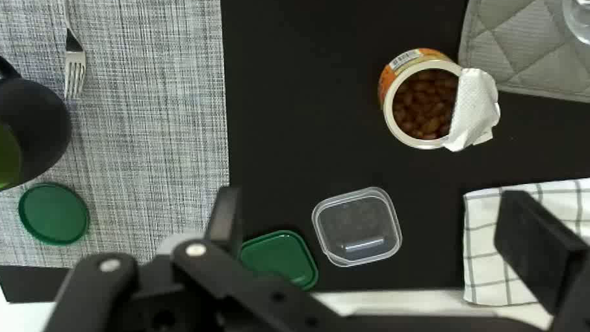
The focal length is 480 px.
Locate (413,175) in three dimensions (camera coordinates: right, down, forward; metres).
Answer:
(0.132, 0.011, 0.538)

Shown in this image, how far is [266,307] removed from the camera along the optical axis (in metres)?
0.088

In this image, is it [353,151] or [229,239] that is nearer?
[229,239]

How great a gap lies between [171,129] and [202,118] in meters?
0.039

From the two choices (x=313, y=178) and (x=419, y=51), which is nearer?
(x=419, y=51)

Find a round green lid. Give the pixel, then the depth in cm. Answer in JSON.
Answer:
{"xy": [54, 214], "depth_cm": 58.4}

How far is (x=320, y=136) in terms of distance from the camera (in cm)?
52.5

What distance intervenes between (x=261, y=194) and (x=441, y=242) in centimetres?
22.0

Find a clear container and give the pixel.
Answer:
(357,227)

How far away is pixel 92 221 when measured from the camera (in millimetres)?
587

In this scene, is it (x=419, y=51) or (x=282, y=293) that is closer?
(x=282, y=293)

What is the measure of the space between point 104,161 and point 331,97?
27.5cm

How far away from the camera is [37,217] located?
58.8 cm

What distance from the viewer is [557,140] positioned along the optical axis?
511 mm

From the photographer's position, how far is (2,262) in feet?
2.040

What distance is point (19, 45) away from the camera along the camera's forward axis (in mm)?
502

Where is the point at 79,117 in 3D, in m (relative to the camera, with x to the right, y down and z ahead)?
(-0.245, -0.055, 0.532)

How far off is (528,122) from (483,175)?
0.072 meters

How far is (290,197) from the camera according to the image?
559 millimetres
